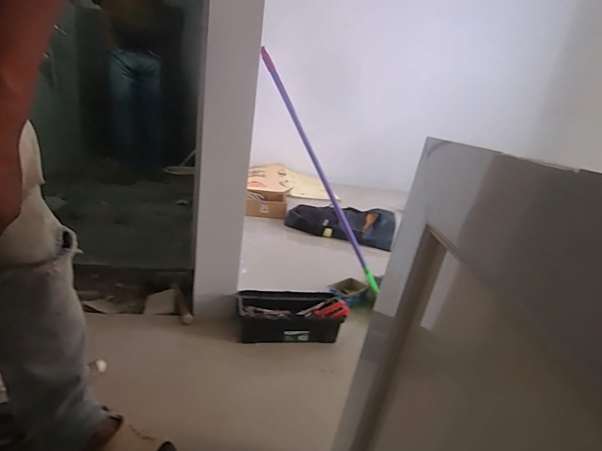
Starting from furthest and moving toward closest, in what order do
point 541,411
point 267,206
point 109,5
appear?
point 109,5 > point 267,206 > point 541,411

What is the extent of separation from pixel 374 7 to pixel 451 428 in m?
2.086

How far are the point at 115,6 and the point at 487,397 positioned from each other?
9.191ft

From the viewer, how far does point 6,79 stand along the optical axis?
1.005 ft

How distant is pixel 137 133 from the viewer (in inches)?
99.69

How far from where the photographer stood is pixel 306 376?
90.5 cm

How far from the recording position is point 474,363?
759 mm

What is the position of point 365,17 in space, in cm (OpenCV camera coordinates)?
(36.8, -119.9, 204.6)

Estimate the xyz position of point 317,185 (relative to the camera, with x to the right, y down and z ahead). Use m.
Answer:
(0.135, -0.336, 2.949)

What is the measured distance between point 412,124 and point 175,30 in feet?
5.411

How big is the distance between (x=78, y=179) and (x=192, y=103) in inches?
34.92

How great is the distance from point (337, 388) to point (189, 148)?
2.044 m

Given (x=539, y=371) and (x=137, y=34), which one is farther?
(x=137, y=34)

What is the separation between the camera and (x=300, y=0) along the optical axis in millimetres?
2055

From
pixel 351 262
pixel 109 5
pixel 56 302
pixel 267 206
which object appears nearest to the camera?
pixel 56 302

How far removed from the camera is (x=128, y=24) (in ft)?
7.553

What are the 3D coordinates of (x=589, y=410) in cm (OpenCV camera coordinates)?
(53.3, 34.2, 65.9)

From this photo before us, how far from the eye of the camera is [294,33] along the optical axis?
2.143 metres

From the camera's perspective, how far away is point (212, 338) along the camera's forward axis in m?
1.000

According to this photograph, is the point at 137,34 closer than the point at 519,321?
No

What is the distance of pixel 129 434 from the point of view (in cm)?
60.2

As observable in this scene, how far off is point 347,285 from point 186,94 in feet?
5.860

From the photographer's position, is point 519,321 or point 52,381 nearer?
point 52,381
